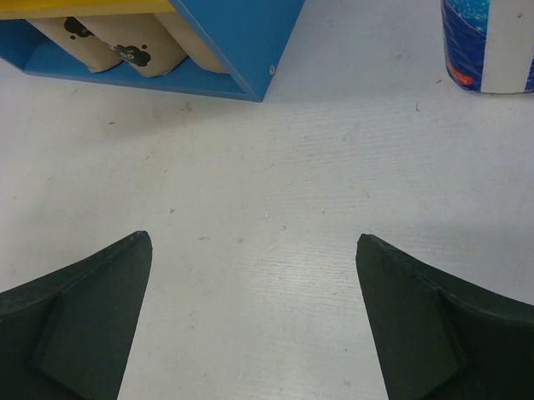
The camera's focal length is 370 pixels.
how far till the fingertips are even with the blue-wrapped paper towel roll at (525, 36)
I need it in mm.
137
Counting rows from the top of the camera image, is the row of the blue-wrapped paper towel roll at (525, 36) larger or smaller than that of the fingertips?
smaller
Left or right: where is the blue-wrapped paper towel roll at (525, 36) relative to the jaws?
right
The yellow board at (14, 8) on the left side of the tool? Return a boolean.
true
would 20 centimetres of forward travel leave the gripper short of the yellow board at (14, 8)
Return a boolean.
true
